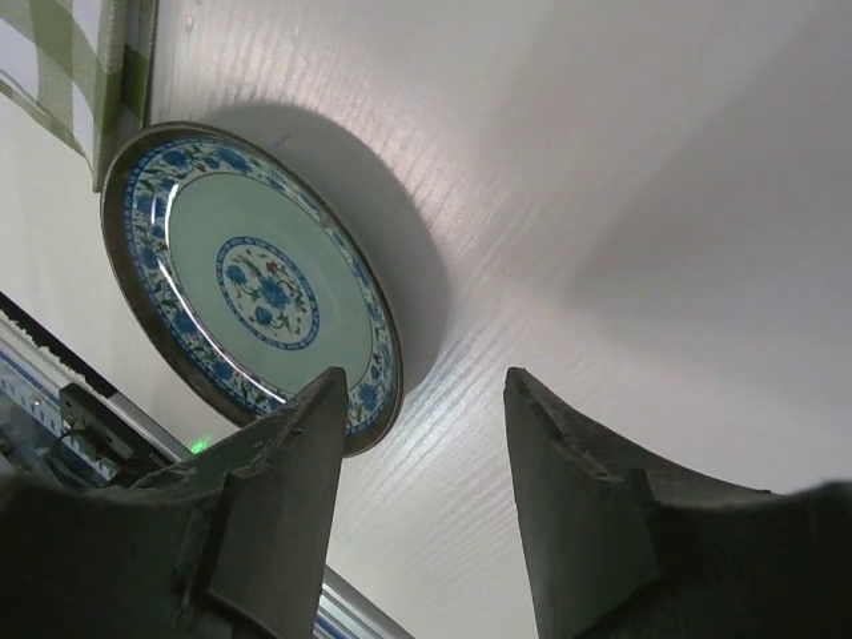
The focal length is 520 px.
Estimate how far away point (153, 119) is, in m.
0.198
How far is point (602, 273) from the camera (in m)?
0.150
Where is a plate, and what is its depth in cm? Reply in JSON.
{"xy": [246, 282], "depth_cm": 22.0}
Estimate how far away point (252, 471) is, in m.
0.077
